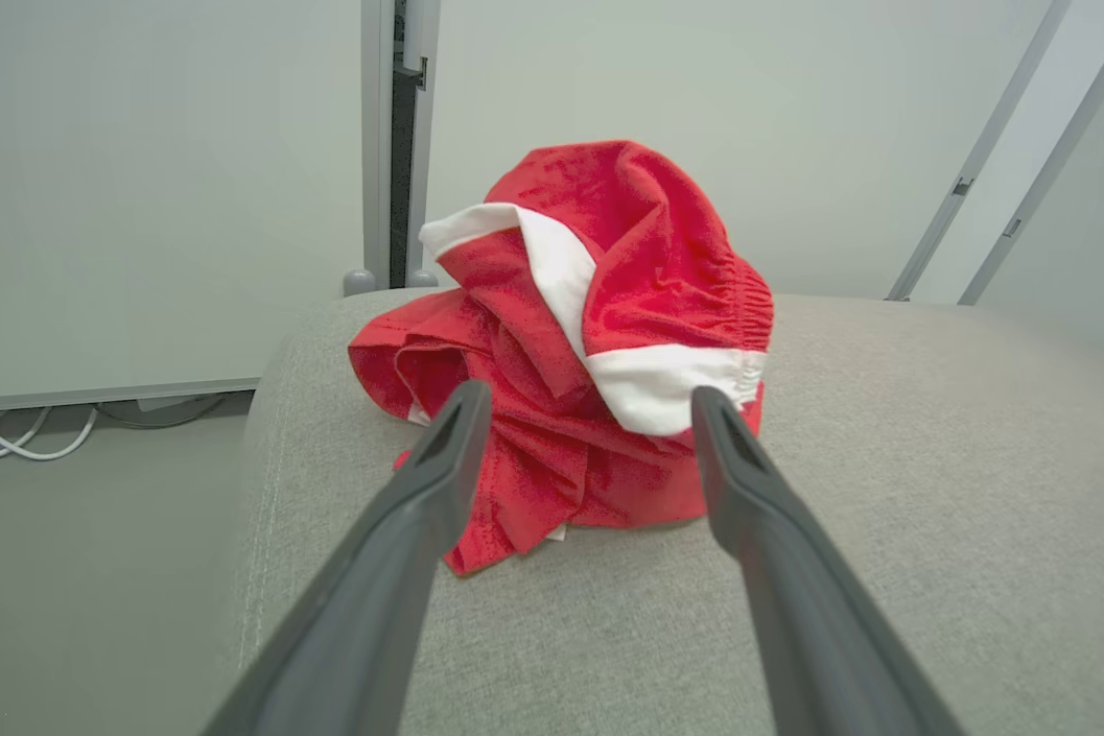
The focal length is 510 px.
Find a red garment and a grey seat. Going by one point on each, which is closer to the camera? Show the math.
Red garment: at (609, 311), depth ≈ 18.4 cm
Grey seat: at (1031, 497), depth ≈ 33.9 cm
Depths: 18.4 < 33.9
Answer: red garment
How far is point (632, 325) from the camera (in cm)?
18.2
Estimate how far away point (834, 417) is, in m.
0.363
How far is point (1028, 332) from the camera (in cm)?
69.5
